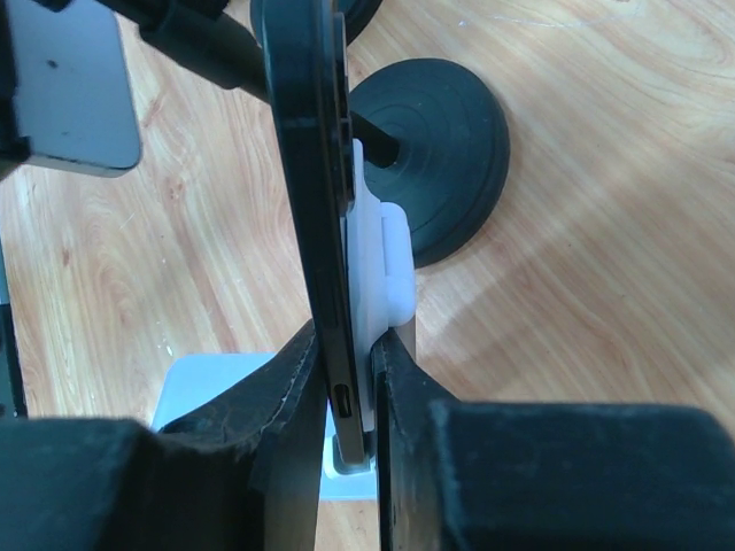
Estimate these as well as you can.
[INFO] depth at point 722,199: 18.4 centimetres
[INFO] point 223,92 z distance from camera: 37.2 centimetres
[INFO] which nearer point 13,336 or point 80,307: point 80,307
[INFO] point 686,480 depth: 3.1 centimetres
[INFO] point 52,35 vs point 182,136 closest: point 52,35
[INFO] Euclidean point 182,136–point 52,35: 25.3 centimetres
